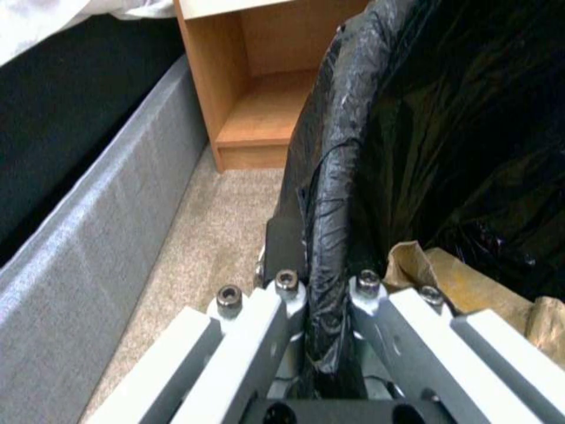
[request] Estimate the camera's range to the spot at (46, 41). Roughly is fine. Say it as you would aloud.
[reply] Sixteen inches.
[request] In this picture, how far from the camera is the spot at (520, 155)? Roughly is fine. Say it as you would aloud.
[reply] Eight inches.
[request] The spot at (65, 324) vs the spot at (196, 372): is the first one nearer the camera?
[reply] No.
